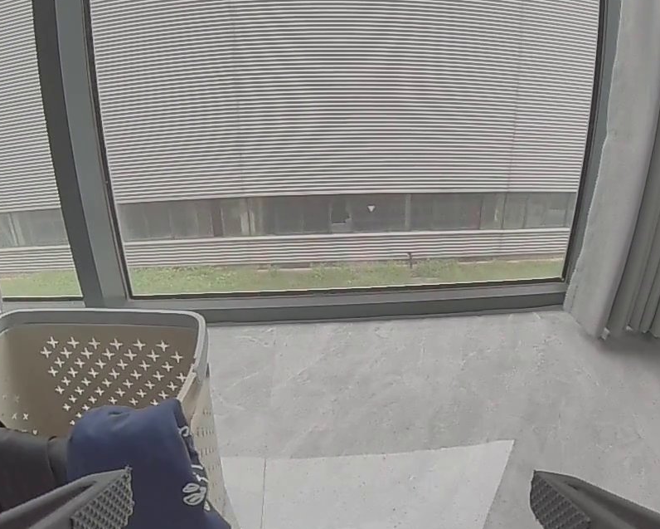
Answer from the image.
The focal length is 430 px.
- By what amount is pixel (328, 51) deeper than pixel (77, 374)? Use a full sentence.
- With pixel (77, 374) set to zero depth, pixel (328, 51) sits at 38.1 centimeters.
- camera to the clothes at (164, 512) distance pls
Use a full sentence.
- The clothes at (164, 512) are at a depth of 39.0 centimeters.
- camera to pixel (647, 232) distance pls
Use a full sentence.
- Pixel (647, 232) sits 96.1 centimeters from the camera.
- Estimate depth: pixel (584, 94). Use a full sentence.
- From the look of it, pixel (584, 94) is 112.7 centimeters from the camera.
- camera to pixel (328, 249) longer than camera to the basket at (74, 361)?
- Yes.
- For this image, determine the depth of pixel (190, 222). Use a full sentence.
- The camera's distance to pixel (190, 222) comes out to 119.4 centimeters.
- How far is the basket at (74, 361) located from the clothes at (164, 512)? Use a full sentence.
- The distance of the basket at (74, 361) from the clothes at (164, 512) is about 37.4 centimeters.
